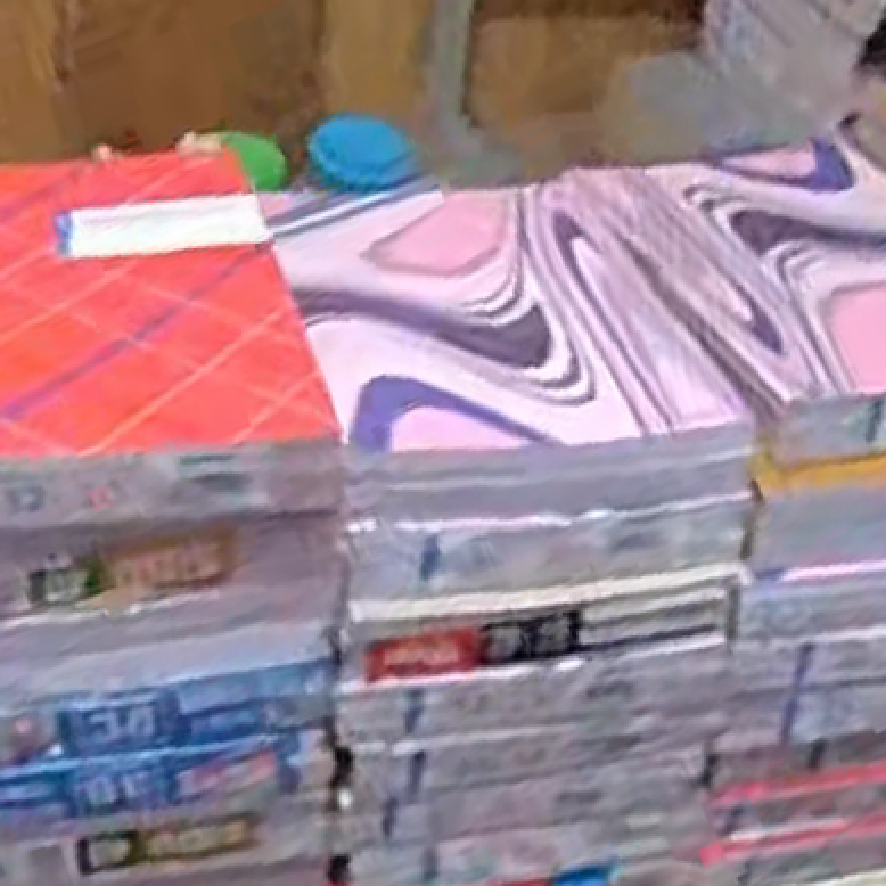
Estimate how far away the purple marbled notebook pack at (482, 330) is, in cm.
71.0
